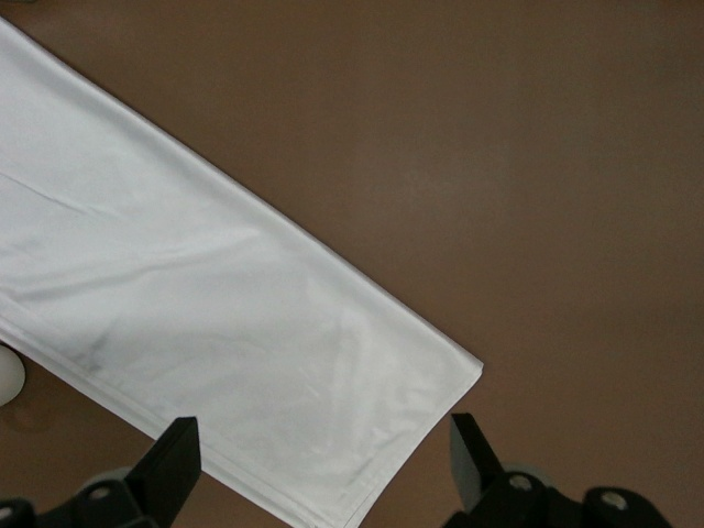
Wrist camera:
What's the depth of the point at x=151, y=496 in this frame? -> roughly 11 cm
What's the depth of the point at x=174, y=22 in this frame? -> roughly 47 cm
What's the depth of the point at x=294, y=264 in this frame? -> roughly 50 cm
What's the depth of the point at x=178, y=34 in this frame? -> roughly 47 cm
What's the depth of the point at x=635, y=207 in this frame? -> roughly 48 cm
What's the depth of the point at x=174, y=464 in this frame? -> roughly 13 cm
